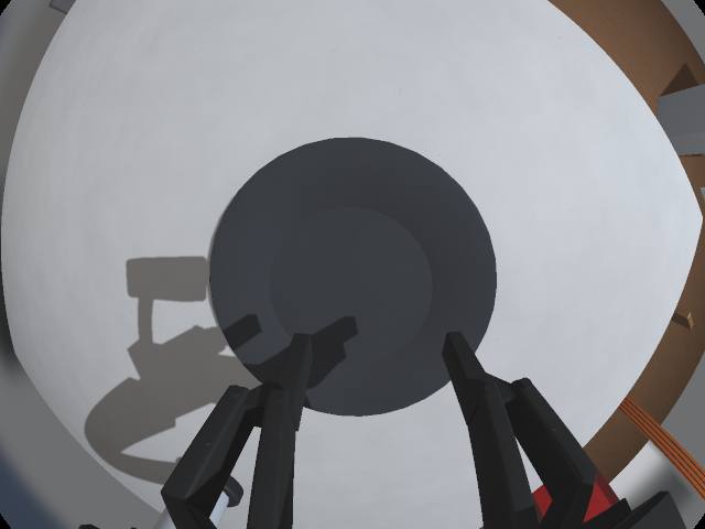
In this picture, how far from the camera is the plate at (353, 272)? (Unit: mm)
168 mm.
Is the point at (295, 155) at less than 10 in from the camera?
Yes.
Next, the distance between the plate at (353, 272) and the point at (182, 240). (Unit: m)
0.132 m.
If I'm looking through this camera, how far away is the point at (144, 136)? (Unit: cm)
16.1 cm.
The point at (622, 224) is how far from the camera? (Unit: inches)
5.9 in.
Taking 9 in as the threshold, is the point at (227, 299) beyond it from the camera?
No.
